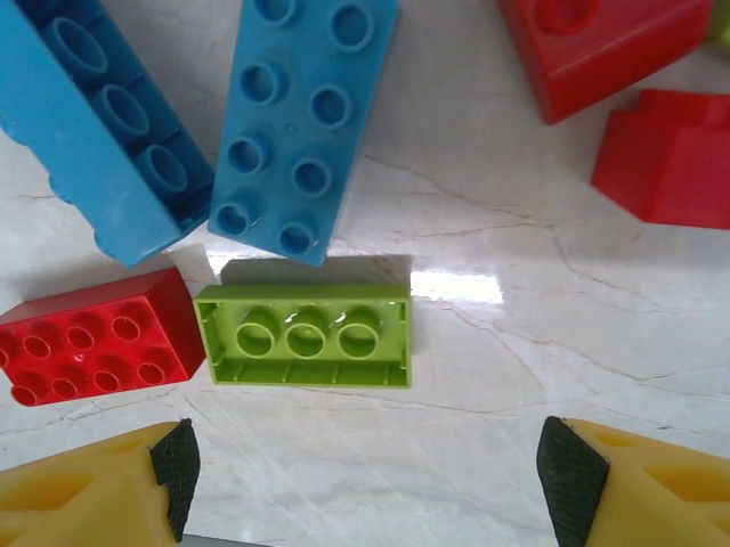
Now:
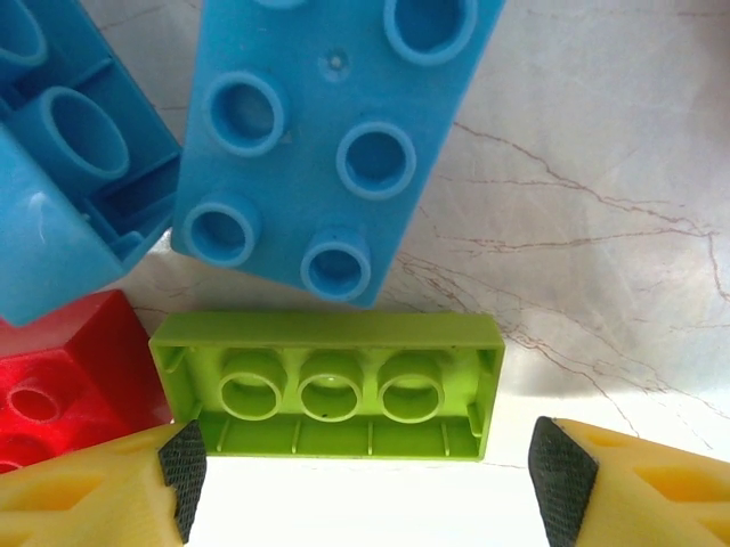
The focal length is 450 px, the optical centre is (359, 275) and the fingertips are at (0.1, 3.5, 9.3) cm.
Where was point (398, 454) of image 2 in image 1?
[353, 383]
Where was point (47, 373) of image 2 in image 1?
[134, 310]
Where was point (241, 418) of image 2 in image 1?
[250, 357]
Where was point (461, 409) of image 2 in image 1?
[394, 352]
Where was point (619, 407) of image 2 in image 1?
[519, 357]
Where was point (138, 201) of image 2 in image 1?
[192, 207]
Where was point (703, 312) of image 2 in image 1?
[561, 282]
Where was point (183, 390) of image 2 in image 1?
[212, 332]
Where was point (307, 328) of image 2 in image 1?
[290, 291]
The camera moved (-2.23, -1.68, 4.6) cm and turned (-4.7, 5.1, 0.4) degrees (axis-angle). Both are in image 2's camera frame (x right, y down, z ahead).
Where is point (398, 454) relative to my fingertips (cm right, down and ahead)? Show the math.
In image 1: (353, 383)
Lens distortion: small
Corrected for the turn = (353, 383) rotated by (4.7, -5.1, -0.4) degrees = (314, 345)
Shift in y = 345 - 454 = -109 px
Pixels from centre = 345 - 275 = 70 px
Depth = (focal length * move down - pixels from centre * move ahead) / shift = (450 * (-1.68) - 70 * 4.6) / (-109) = (-756 - 322) / (-109) = -1078 / (-109) = 9.9 cm
Right of the camera = (x - centre x) * depth / focal length = (398 - 359) * 9.9 / 450 = 0.9 cm
Down from the camera = (y - centre y) * depth / focal length = (454 - 275) * 9.9 / 450 = 3.9 cm
From the fingertips = (right, down, depth) - fingertips = (0.9, 3.9, 9.9) - (0.1, 3.5, 9.3) = (0.8, 0.4, 0.6) cm
Between the fingers? yes
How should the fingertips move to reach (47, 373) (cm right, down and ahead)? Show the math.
In image 1: (134, 310)
Lens distortion: small
Corrected for the turn = (134, 310) rotated by (4.7, -5.1, -0.4) degrees = (82, 276)
Shift in y = 276 - 373 = -97 px
Pixels from centre = 276 - 275 = 1 px
Depth = (focal length * move down - pixels from centre * move ahead) / shift = (450 * (-1.68) - 1 * 4.6) / (-97) = (-756 - 4.6) / (-97) = -760.6 / (-97) = 7.8 cm
Right of the camera = (x - centre x) * depth / focal length = (47 - 359) * 7.8 / 450 = -5.4 cm
Down from the camera = (y - centre y) * depth / focal length = (373 - 275) * 7.8 / 450 = 1.7 cm
From the fingertips = (right, down, depth) - fingertips = (-5.4, 1.7, 7.8) - (0.1, 3.5, 9.3) = (-5.5, -1.8, -1.5) cm
Between the fingers? no
